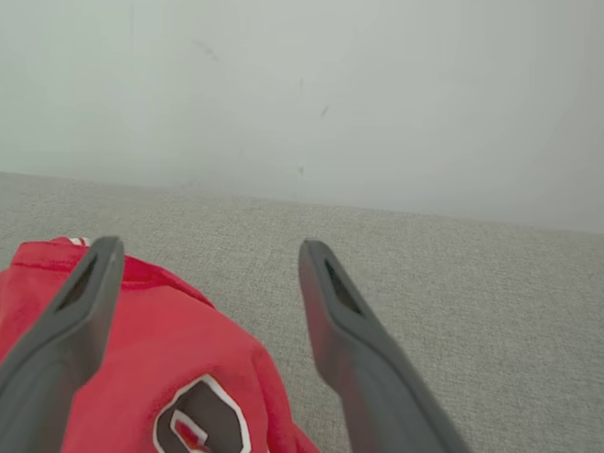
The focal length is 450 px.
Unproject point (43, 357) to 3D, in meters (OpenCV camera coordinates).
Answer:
(-0.041, 0.022, 0.068)

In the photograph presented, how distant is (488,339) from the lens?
0.28m

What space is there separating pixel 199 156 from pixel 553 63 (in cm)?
46.6

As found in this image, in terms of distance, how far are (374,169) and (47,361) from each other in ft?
2.02

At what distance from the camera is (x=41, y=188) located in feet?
1.38

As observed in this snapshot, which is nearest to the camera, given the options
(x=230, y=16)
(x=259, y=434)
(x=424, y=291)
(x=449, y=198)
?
(x=259, y=434)

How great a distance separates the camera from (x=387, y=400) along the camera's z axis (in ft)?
0.24

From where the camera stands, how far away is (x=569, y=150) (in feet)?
1.99

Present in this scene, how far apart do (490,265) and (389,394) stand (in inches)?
11.71

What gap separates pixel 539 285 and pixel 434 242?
0.241 ft

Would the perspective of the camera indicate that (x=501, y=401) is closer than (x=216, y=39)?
Yes

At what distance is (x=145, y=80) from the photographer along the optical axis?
615 mm

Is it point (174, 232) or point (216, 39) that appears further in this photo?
point (216, 39)

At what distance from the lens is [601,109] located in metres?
0.57

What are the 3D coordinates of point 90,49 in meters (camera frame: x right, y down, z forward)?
(-0.308, -0.258, 0.596)

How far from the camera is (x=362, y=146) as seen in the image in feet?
2.10

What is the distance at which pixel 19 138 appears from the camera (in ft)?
2.32
